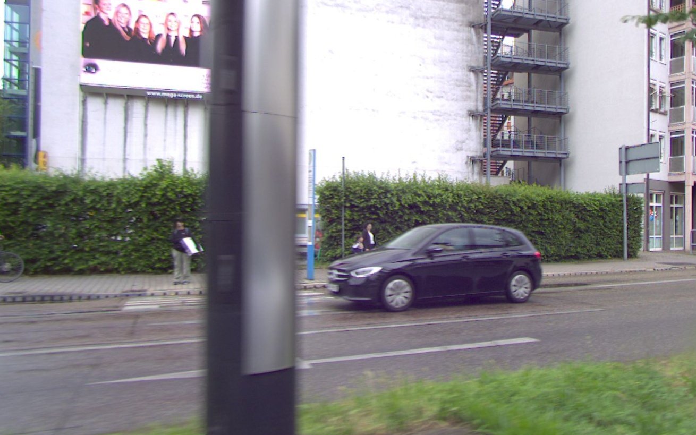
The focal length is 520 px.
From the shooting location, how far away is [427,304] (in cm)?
933

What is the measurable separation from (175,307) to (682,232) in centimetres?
2731

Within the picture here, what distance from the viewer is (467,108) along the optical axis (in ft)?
111

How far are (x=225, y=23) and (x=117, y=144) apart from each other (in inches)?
1218

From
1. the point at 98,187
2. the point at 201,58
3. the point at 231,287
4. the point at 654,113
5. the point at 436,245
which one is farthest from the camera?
the point at 654,113

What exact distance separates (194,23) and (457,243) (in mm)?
8368

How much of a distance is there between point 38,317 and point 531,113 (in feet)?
114

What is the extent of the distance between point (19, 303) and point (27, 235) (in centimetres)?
669

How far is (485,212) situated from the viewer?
18.8 metres

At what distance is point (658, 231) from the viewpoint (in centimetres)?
2859

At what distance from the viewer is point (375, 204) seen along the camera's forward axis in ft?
56.6

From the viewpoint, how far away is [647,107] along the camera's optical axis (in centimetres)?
2767

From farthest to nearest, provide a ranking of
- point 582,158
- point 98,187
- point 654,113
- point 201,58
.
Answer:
point 582,158 > point 654,113 > point 98,187 > point 201,58

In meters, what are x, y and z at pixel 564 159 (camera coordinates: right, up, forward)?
(14.74, 3.79, 34.04)

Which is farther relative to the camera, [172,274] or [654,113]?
[654,113]

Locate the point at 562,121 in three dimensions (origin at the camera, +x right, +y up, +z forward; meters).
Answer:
(14.70, 6.32, 34.24)

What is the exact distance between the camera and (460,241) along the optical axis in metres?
10.1

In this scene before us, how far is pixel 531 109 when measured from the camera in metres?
33.8

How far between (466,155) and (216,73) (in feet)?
108

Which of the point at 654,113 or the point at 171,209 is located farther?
the point at 654,113

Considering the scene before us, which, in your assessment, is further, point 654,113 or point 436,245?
point 654,113

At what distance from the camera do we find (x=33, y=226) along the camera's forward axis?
16024 mm

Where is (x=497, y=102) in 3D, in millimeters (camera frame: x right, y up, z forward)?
(9486, 7005, 32159)
